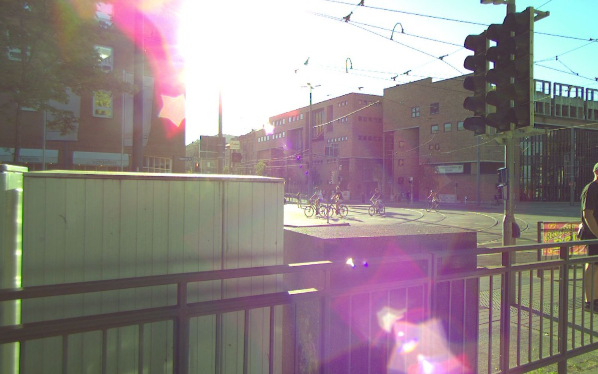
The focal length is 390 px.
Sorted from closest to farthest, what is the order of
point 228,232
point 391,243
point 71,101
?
1. point 391,243
2. point 228,232
3. point 71,101

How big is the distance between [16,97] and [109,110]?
51.9 ft

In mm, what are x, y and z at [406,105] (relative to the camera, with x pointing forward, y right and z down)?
(72030, 20061, -14462)

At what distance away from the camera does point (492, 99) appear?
16.1 ft

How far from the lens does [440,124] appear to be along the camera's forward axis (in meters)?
66.4

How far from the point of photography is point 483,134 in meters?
5.18

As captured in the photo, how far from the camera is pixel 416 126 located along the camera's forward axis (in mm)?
72789

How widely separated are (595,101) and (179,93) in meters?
76.8

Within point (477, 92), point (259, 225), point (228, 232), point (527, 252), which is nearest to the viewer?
point (477, 92)

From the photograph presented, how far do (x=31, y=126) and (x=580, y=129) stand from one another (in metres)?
75.3

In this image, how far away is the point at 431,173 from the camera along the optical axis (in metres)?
62.4

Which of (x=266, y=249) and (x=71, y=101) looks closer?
(x=266, y=249)

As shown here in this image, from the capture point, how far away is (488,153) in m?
61.1

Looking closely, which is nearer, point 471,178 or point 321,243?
point 321,243

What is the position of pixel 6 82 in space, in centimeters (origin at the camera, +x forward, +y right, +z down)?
(1291, -931, -319)

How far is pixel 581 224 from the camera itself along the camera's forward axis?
4806 millimetres

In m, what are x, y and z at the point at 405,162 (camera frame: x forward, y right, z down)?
(72.80, 19.98, -4.29)

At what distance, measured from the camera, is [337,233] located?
45.3 ft

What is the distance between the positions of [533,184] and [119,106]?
210ft

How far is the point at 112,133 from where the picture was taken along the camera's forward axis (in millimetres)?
25963

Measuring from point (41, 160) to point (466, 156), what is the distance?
5736 cm

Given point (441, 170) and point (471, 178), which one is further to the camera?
point (441, 170)

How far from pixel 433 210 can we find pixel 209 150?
18.4 m
